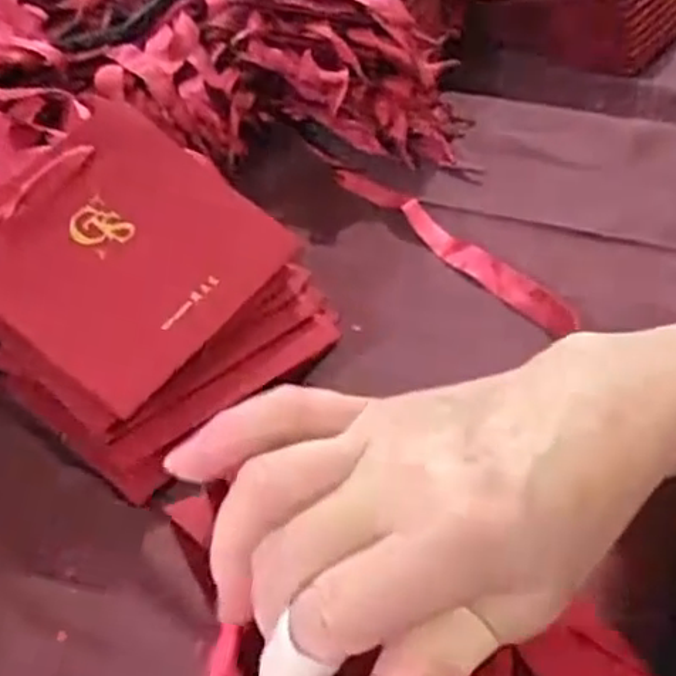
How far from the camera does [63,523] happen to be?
0.451 meters

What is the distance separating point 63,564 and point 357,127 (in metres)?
0.391

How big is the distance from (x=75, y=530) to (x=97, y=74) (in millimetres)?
358

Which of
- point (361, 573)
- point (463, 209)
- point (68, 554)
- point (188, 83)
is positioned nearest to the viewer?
point (361, 573)

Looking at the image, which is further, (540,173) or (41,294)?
(540,173)

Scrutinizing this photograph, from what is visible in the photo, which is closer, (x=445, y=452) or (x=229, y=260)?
(x=445, y=452)

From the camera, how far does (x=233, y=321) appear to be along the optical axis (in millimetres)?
465

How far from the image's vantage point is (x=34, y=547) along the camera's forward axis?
0.445m

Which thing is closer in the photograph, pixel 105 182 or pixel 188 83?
pixel 105 182

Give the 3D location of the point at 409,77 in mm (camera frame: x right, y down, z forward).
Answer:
(54, -195, 627)

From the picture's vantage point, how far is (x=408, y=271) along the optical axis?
1.955 ft

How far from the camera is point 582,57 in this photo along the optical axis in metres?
0.740

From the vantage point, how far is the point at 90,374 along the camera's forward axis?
441 millimetres

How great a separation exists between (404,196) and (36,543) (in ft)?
1.114

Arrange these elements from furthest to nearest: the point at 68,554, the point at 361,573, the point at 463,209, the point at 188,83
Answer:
the point at 188,83
the point at 463,209
the point at 68,554
the point at 361,573

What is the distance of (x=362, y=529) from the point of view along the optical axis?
0.218 metres

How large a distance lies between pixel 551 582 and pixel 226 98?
1.771 ft

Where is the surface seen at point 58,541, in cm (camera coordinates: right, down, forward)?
(-14.4, 10.6, 44.5)

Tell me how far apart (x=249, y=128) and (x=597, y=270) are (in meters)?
0.295

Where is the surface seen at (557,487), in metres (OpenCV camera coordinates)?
(0.059, 0.041, 0.225)

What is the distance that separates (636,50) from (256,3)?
33.9 centimetres

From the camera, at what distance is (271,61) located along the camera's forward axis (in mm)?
647

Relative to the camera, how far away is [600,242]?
0.557 metres
